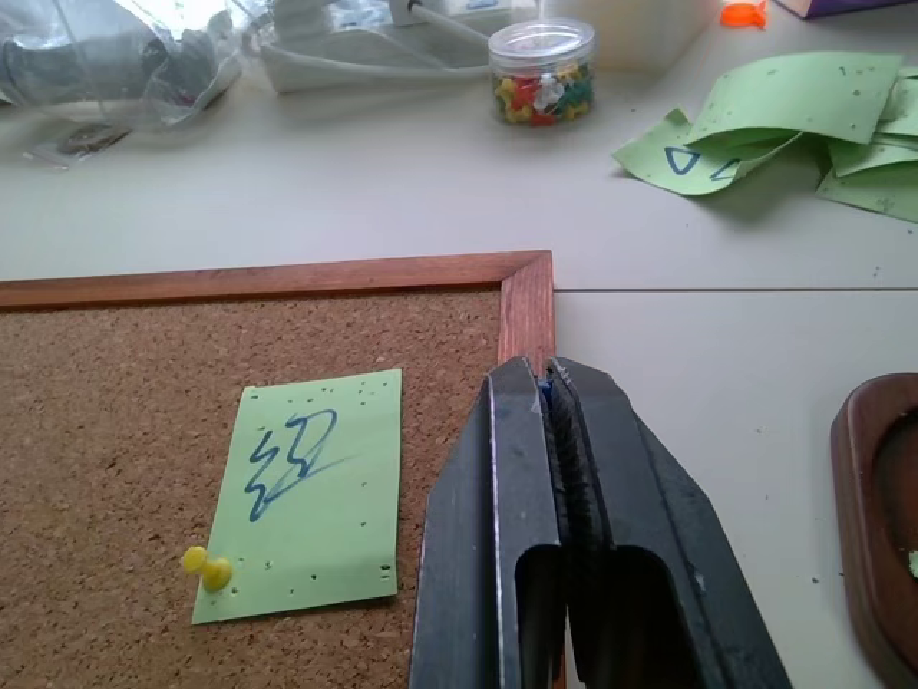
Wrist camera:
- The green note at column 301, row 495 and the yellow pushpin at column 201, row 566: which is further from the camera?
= green note
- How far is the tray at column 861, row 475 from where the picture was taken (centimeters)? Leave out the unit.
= 13.5
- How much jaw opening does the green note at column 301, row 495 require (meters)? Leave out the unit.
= 0.052
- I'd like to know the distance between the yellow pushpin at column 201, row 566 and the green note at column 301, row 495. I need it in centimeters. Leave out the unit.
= 3.1
